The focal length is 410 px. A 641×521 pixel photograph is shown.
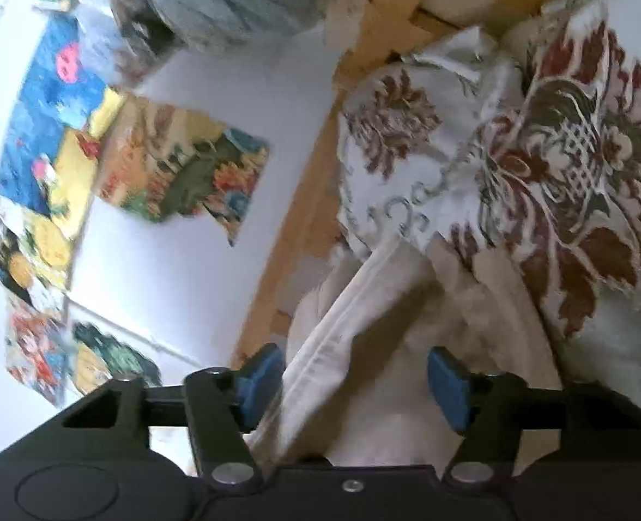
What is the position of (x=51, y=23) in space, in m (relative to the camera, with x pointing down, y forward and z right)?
(-0.633, 0.780, -0.748)

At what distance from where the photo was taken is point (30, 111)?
0.837m

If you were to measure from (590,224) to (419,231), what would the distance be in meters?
0.317

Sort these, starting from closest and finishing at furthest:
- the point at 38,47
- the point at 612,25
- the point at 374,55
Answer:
the point at 612,25
the point at 374,55
the point at 38,47

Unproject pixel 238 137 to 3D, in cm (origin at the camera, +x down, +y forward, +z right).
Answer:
(-27.0, 85.8, -18.4)

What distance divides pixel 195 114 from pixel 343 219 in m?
0.441

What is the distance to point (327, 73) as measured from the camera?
81.9 centimetres

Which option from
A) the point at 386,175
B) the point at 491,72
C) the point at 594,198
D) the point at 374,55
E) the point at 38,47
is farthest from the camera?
the point at 38,47

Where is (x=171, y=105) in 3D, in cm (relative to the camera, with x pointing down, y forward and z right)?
(-35.2, 84.2, -34.6)

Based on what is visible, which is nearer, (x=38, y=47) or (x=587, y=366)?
(x=587, y=366)

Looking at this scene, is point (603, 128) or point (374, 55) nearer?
point (603, 128)

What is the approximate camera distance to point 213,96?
837 millimetres

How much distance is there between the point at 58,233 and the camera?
0.903 metres

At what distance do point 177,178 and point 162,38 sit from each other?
352mm

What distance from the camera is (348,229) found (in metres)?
0.676

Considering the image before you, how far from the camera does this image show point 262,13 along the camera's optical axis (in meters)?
0.446

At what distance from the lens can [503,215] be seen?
0.226m

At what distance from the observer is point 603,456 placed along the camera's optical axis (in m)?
0.049

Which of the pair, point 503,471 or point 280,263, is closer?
point 503,471

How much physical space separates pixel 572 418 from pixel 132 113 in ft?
3.282

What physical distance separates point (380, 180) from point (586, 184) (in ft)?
1.374

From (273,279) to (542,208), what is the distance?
0.708 metres

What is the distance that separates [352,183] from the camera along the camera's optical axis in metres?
0.640
